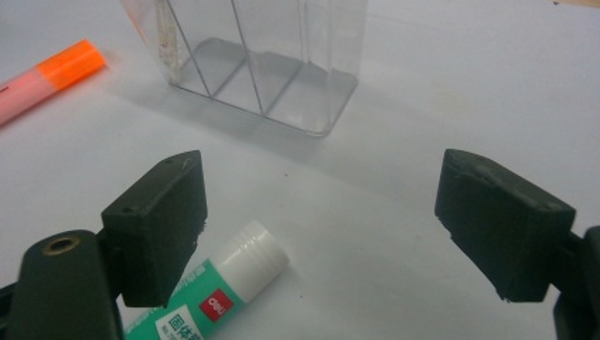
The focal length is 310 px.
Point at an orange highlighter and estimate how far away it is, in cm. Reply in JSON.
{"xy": [78, 61], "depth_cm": 22.1}
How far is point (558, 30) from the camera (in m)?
0.221
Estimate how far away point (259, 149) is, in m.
0.184
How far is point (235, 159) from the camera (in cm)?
18.2
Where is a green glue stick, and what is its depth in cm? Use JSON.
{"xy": [225, 282], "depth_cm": 12.1}
